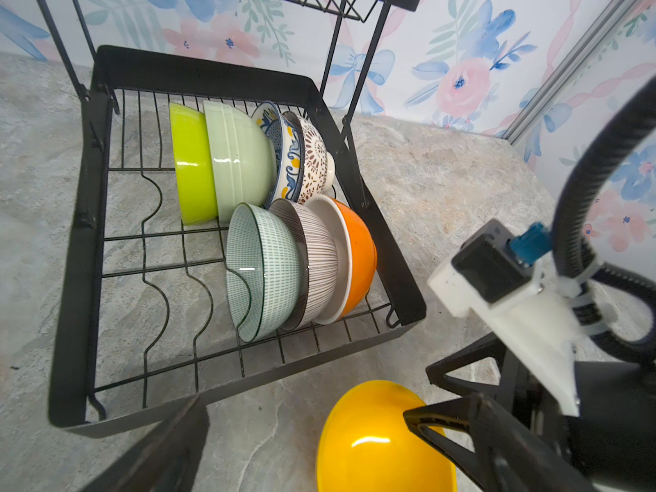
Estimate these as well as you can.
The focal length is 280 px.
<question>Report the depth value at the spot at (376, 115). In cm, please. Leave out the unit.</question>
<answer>61.3</answer>
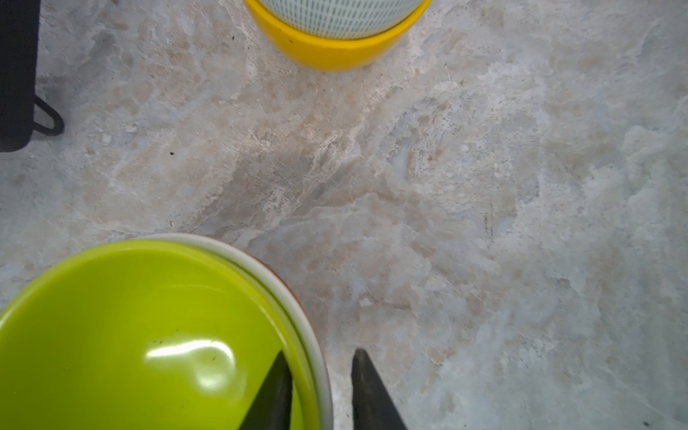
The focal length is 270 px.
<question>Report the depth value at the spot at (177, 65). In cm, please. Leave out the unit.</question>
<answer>17.4</answer>
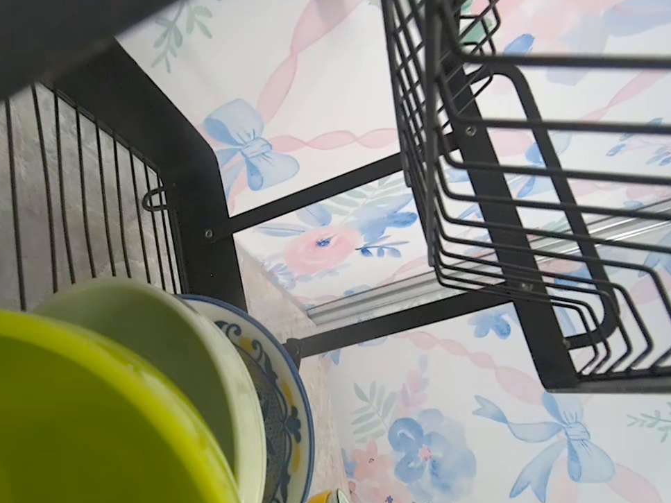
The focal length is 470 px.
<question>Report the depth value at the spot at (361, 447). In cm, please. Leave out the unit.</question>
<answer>82.0</answer>
